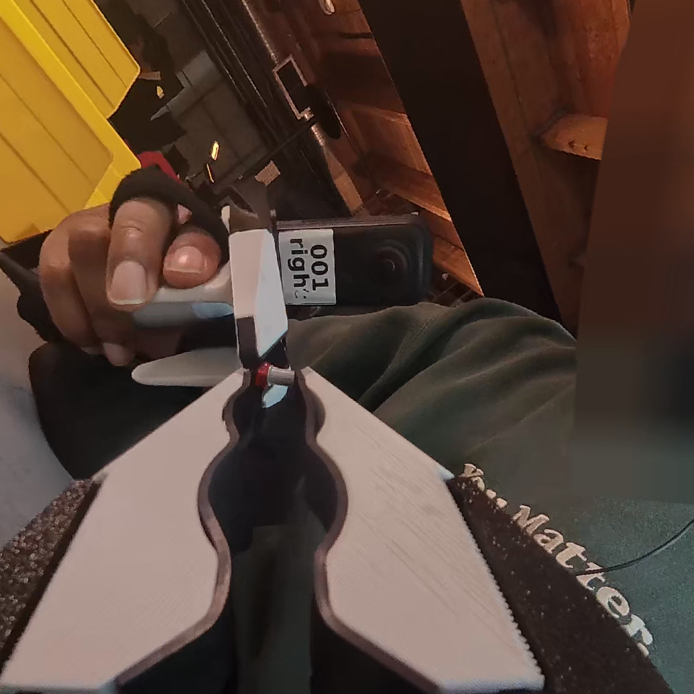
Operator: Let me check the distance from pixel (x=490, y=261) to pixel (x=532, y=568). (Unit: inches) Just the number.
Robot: 199.9
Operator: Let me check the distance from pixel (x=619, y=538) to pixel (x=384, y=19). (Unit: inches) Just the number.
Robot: 176.1
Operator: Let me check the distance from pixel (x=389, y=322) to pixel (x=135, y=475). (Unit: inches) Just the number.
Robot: 13.7
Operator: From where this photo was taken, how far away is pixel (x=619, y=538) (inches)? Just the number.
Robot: 9.7
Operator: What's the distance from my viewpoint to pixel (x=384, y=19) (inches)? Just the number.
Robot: 162.7
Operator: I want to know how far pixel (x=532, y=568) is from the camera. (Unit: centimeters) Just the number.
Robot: 7.9
